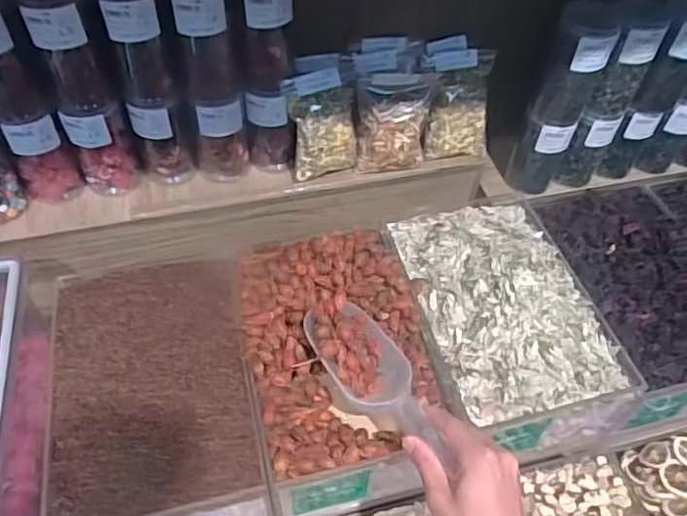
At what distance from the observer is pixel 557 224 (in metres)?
0.772

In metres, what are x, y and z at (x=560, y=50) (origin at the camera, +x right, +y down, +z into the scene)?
(0.247, -0.236, 0.658)

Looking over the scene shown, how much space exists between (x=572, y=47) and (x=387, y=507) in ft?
1.842

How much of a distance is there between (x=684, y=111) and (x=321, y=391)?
599 millimetres

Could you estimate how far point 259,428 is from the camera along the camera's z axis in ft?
1.875

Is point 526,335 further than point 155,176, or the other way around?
point 155,176

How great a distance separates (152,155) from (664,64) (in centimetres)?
62.3

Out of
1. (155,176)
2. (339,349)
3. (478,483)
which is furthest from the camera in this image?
(155,176)

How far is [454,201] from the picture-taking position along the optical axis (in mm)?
798

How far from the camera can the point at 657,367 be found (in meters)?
0.657

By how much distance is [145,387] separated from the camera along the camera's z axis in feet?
1.889

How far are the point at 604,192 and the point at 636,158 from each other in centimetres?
6.4

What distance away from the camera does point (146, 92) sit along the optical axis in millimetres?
645

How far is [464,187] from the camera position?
795 mm

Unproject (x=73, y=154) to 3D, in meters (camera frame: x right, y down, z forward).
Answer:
(-0.315, -0.121, 0.676)

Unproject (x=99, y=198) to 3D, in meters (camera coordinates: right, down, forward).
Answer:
(-0.298, -0.073, 0.707)

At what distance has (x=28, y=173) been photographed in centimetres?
67.5

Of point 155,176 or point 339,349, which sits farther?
point 155,176

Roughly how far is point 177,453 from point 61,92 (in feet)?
1.285

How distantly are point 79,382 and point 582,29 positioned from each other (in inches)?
25.51

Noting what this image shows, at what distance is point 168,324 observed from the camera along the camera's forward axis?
2.019 ft

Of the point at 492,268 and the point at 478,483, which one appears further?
the point at 492,268

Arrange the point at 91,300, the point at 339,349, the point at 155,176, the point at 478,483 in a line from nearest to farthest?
the point at 478,483 → the point at 339,349 → the point at 91,300 → the point at 155,176
